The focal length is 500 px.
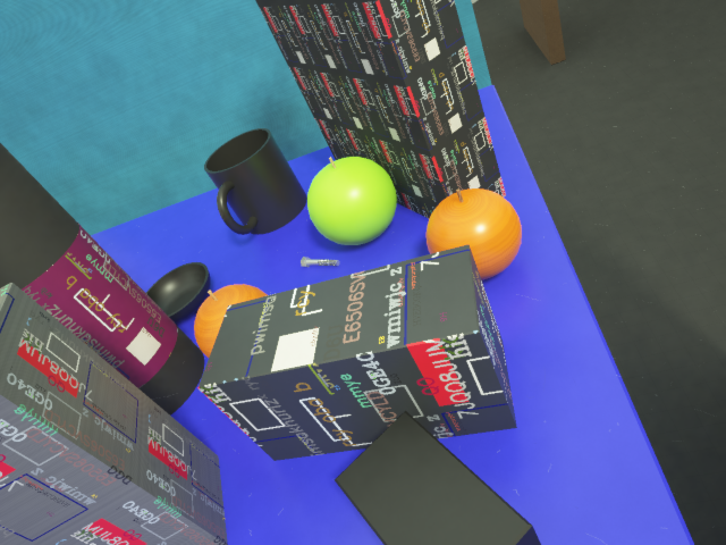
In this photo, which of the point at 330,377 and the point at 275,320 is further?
the point at 275,320

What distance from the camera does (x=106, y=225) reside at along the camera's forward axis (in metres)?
0.997

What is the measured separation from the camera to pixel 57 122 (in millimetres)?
852

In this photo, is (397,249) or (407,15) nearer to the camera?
(407,15)

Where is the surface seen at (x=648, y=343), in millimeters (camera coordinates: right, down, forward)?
(642, 160, 1133)

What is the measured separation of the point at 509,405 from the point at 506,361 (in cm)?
4.8

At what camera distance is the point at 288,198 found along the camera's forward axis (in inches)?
21.94

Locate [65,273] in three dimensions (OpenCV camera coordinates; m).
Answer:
(-0.200, 0.000, 0.338)

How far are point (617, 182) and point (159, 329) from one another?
4.964 feet

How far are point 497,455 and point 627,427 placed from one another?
71 mm

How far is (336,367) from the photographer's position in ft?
0.868

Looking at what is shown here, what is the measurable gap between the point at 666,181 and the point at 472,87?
135.2cm

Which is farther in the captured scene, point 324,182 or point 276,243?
point 276,243

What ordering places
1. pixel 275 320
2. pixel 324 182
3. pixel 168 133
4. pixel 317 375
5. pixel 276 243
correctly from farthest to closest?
pixel 168 133, pixel 276 243, pixel 324 182, pixel 275 320, pixel 317 375

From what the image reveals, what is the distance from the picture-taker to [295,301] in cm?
30.8

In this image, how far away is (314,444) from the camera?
1.059 feet

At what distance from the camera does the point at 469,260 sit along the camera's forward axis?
0.274 meters

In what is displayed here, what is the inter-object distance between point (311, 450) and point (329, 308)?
10.3 cm

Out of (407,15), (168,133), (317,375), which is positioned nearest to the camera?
(317,375)

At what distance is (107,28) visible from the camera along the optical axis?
75.1 cm

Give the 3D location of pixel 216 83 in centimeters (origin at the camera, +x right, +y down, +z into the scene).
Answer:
(-23.4, -30.1, 80.2)

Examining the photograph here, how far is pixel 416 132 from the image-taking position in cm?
38.1

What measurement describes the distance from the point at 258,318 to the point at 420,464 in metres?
0.129
